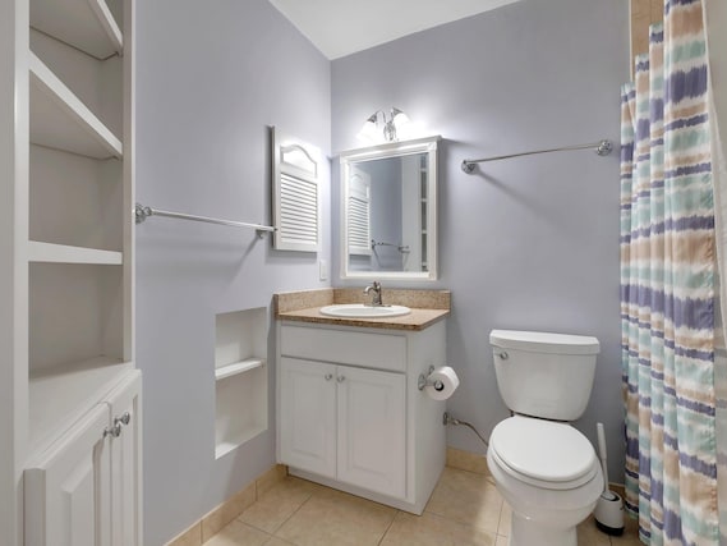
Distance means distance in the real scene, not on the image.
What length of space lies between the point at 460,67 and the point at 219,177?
1.45 metres

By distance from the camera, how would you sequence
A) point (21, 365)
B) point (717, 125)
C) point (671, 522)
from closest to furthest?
1. point (21, 365)
2. point (717, 125)
3. point (671, 522)

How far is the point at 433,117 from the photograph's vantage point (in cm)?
202

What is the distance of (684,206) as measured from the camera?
2.98 ft

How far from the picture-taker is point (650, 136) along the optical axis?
1210 millimetres

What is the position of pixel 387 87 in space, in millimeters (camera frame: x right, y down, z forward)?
(154, -1147, 2147)

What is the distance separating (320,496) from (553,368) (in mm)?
1270

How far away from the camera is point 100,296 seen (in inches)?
42.2

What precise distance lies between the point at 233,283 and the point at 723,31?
1751mm

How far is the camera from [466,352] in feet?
6.29

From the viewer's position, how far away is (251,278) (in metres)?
1.70

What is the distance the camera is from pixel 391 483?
1.56 meters

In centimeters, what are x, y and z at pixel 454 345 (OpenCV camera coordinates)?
(52, 41, 195)

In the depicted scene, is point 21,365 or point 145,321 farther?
point 145,321

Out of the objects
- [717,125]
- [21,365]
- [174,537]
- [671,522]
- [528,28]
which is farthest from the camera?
[528,28]

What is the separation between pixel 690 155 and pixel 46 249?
1489 millimetres

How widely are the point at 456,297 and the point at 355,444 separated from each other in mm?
930

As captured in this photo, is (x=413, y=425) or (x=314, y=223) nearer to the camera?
(x=413, y=425)

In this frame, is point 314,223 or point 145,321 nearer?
point 145,321

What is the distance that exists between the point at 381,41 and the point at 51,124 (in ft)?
6.17

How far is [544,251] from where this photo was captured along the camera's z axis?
1745mm

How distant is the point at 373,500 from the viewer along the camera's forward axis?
5.45 ft

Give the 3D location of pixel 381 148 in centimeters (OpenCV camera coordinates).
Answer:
(11, -77, 214)
